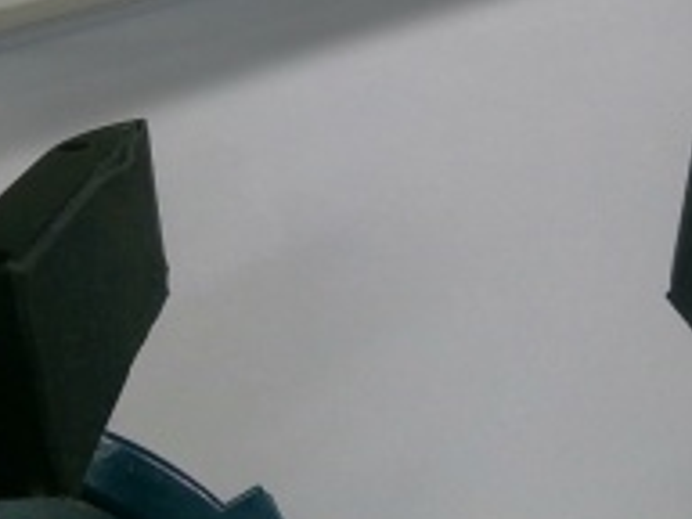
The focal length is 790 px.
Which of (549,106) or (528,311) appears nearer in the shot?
(528,311)

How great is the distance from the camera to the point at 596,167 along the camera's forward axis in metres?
0.280

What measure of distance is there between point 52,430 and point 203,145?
0.179 m

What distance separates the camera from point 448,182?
263 millimetres

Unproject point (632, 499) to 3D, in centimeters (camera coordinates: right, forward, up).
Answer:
(8.0, 22.2, -6.7)

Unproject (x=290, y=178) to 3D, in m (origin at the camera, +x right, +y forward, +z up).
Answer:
(-0.018, 0.251, 0.026)

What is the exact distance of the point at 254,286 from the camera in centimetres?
23.0

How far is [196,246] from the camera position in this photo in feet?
0.762

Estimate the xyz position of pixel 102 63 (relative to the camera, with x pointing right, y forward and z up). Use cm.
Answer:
(-8.1, 25.8, 6.6)

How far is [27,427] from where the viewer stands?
7.9 centimetres

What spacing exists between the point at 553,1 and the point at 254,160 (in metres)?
0.155

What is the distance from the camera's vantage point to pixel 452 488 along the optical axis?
0.698 feet

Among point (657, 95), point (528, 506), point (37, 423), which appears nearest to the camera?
point (37, 423)

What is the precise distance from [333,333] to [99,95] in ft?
0.356

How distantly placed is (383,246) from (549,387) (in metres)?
0.065

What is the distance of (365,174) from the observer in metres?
0.257

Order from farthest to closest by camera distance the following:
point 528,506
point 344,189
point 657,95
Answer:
point 657,95 → point 344,189 → point 528,506

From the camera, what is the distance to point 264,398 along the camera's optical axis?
0.215 meters

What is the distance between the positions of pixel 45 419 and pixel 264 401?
13.7 cm

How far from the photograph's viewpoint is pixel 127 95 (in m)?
0.253

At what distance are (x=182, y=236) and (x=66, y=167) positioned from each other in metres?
0.141

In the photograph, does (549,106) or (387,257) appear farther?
(549,106)

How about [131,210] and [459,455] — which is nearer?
[131,210]
